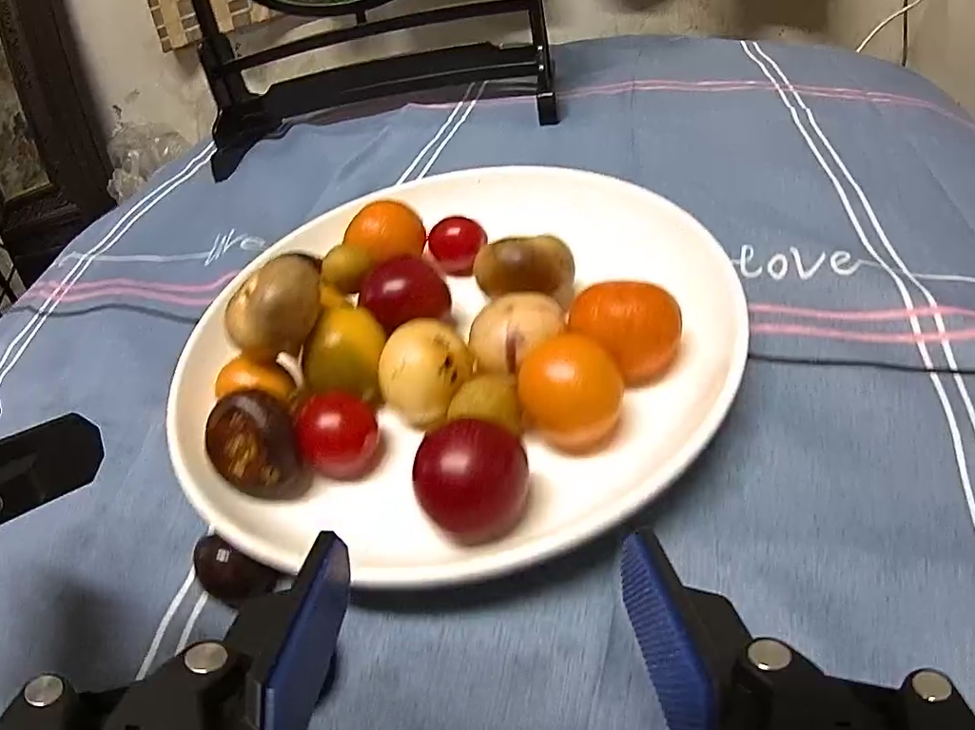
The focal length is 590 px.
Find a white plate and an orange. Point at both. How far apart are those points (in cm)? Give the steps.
White plate: at (620, 230), depth ≈ 28.9 cm
Orange: at (631, 316), depth ≈ 21.4 cm
Offset across the image ≈ 5.7 cm
Depth offset = 28.9 − 21.4 = 7.5 cm
Straight-line distance = √(offset across the image² + depth offset²) = √(5.7² + 7.5²) = 9.4 cm
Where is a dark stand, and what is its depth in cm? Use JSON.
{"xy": [245, 114], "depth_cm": 55.6}
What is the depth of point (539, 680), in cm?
16.2
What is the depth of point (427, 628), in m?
0.181
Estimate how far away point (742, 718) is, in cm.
6.5
